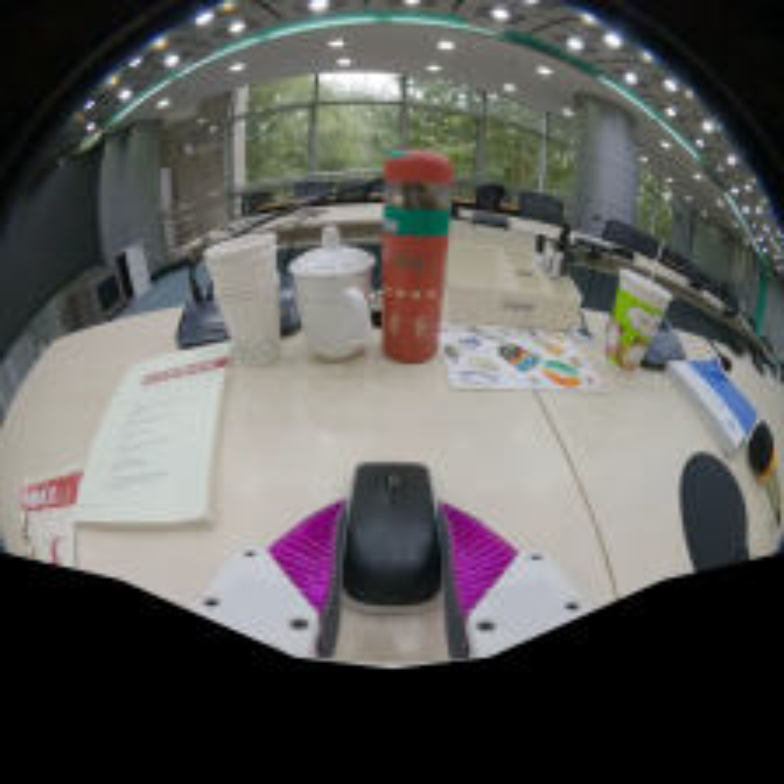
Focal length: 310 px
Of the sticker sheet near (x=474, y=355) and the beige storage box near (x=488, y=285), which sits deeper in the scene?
the beige storage box
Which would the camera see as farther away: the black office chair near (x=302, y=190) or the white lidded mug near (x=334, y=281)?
the black office chair
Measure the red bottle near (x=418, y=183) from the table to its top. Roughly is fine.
22cm
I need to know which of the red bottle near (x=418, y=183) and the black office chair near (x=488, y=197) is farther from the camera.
the black office chair
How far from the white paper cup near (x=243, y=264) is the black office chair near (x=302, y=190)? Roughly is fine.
415cm
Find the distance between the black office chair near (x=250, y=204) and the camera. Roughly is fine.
346cm
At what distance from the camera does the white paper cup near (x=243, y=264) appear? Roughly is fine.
25cm
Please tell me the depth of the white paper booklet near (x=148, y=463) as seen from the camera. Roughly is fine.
20cm
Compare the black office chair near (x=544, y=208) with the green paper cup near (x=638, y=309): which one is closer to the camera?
the green paper cup
